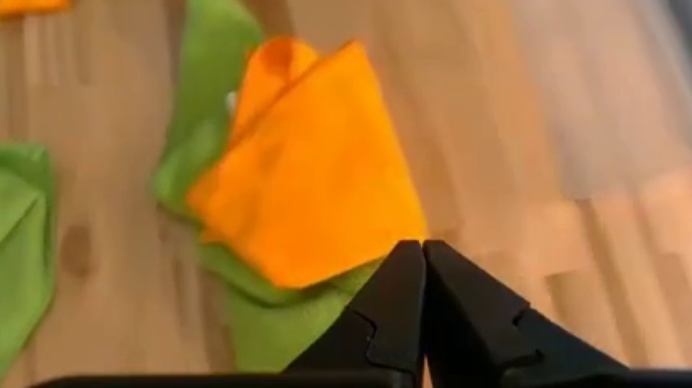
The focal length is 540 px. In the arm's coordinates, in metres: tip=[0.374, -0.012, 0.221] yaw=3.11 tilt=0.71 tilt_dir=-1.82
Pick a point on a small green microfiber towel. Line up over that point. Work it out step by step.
Small green microfiber towel: pixel (280, 318)
Where the gripper would land: (325, 324)
Offset right in the picture ≈ -0.028 m
Offset up in the picture ≈ 0.001 m
Picture right, in the arm's axes = (cos(yaw), sin(yaw)) = (cos(3.11), sin(3.11)) = (-1.000, 0.032)
Picture up, in the arm's axes = (-sin(yaw), cos(yaw)) = (-0.032, -1.000)
Move = offset right · picture right + offset up · picture up = -0.028 · (-1.000, 0.032) + 0.001 · (-0.032, -1.000) = (0.028, -0.002) m
New position = tip + move = (0.374, -0.012) + (0.028, -0.002) = (0.402, -0.014) m
Distance to move = √(0.028² + (-0.002)²) = 0.028 m
Lined up already (within 0.02 m)? 0.028 ≥ 0.02, so no
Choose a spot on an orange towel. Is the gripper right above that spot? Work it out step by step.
Orange towel: pixel (303, 198)
Where the gripper would land: (325, 324)
Offset right in the picture ≈ -0.019 m
Offset up in the picture ≈ 0.064 m
Picture right, in the arm's axes = (cos(yaw), sin(yaw)) = (cos(3.11), sin(3.11)) = (-1.000, 0.032)
Picture up, in the arm's axes = (-sin(yaw), cos(yaw)) = (-0.032, -1.000)
Move = offset right · picture right + offset up · picture up = -0.019 · (-1.000, 0.032) + 0.064 · (-0.032, -1.000) = (0.017, -0.065) m
New position = tip + move = (0.374, -0.012) + (0.017, -0.065) = (0.391, -0.077) m
Distance to move = √(0.017² + (-0.065)²) = 0.067 m
Lined up (within 0.02 m)? 0.067 ≥ 0.02, so no
